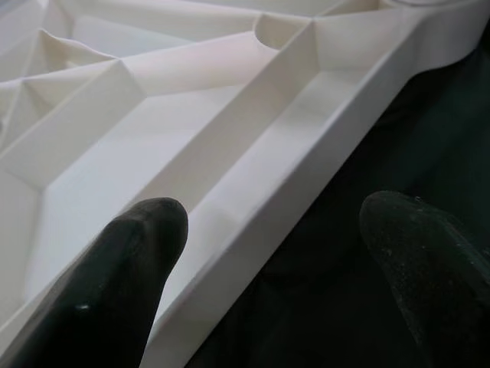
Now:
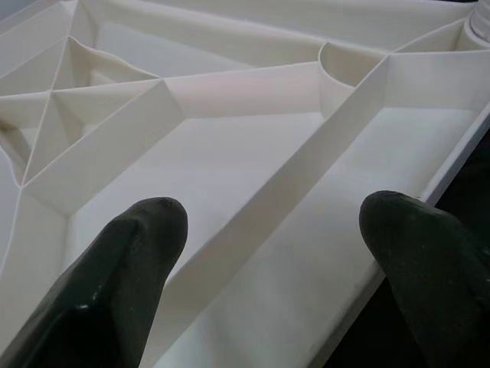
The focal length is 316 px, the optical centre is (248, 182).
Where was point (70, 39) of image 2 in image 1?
[41, 31]
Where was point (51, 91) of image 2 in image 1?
[22, 79]
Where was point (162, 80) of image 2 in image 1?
[120, 60]
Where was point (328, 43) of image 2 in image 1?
[263, 15]
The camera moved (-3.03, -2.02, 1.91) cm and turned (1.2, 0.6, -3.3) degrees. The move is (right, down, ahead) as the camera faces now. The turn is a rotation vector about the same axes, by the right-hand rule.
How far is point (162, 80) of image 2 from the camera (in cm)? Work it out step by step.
Same point in image 1: (120, 60)
Lens distortion: small
Corrected for the turn = (120, 60) rotated by (-1.2, -0.6, 3.3) degrees = (124, 60)
Disparity in x = 124 - 162 = -38 px
Pixels from centre = 124 - 248 = -124 px
Depth = (focal length * move right - pixels from centre * move ahead) / disparity = (316 * (-3.03) - (-124) * 1.91) / (-38) = (-957.48 - (-236.84)) / (-38) = -720.64 / (-38) = 19.0 cm
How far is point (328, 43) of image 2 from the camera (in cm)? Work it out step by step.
Same point in image 1: (263, 15)
Lens distortion: small
Corrected for the turn = (263, 15) rotated by (-1.2, -0.6, 3.3) degrees = (269, 24)
Disparity in x = 269 - 328 = -59 px
Pixels from centre = 269 - 248 = 21 px
Depth = (focal length * move right - pixels from centre * move ahead) / disparity = (316 * (-3.03) - 21 * 1.91) / (-59) = (-957.48 - 40.11) / (-59) = -997.59 / (-59) = 16.9 cm
